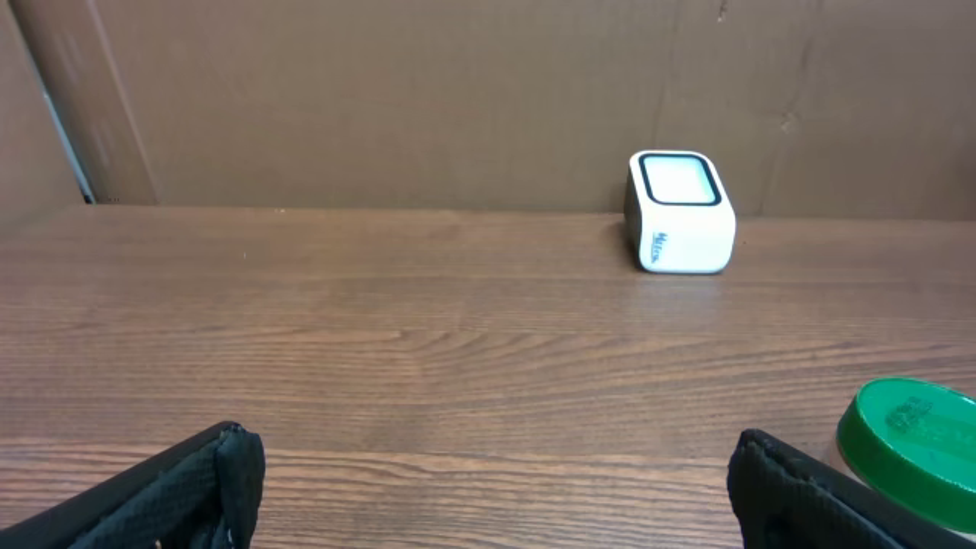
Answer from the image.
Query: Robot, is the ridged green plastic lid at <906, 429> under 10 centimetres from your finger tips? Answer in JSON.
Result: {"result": false}
